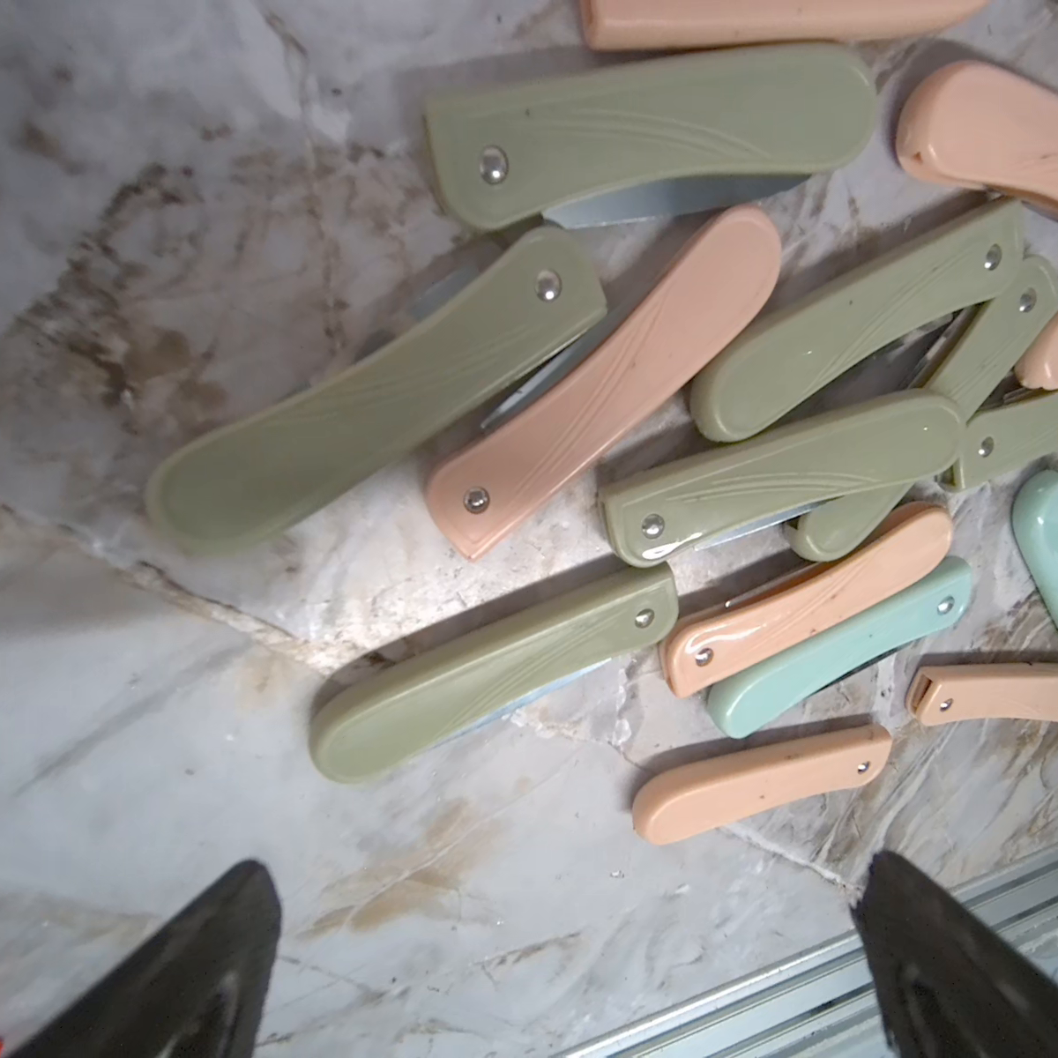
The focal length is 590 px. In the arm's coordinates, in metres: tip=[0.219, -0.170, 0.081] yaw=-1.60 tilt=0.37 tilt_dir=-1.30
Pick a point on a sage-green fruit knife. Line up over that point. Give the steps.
Sage-green fruit knife: pixel (458, 685)
Spot straight below the gripper: (485, 683)
Offset right in the image ≈ -0.007 m
Offset up in the image ≈ 0.001 m
Image right, in the arm's axes = (cos(yaw), sin(yaw)) = (cos(-1.60), sin(-1.60)) = (-0.029, -1.000)
Image up, in the arm's axes = (-sin(yaw), cos(yaw)) = (1.000, -0.029)
Move = offset right × image right + offset up × image up = -0.007 × (-0.029, -1.000) + 0.001 × (1.000, -0.029) = (0.001, 0.007) m
Goal = tip + move = (0.219, -0.170) + (0.001, 0.007) = (0.220, -0.163) m
Distance to move = √(0.001² + 0.007²) = 0.007 m
Lined up before moving (within 0.02 m)? 0.007 < 0.02, so yes
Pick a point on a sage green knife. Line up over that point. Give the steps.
Sage green knife: pixel (276, 465)
Spot straight below the gripper: (485, 683)
Offset right in the image ≈ -0.039 m
Offset up in the image ≈ 0.055 m
Image right, in the arm's axes = (cos(yaw), sin(yaw)) = (cos(-1.60), sin(-1.60)) = (-0.029, -1.000)
Image up, in the arm's axes = (-sin(yaw), cos(yaw)) = (1.000, -0.029)
Move = offset right × image right + offset up × image up = -0.039 × (-0.029, -1.000) + 0.055 × (1.000, -0.029) = (0.056, 0.037) m
Goal = tip + move = (0.219, -0.170) + (0.056, 0.037) = (0.275, -0.133) m
Distance to move = √(0.056² + 0.037²) = 0.067 m
Lined up before moving (within 0.02 m)? 0.067 ≥ 0.02, so no
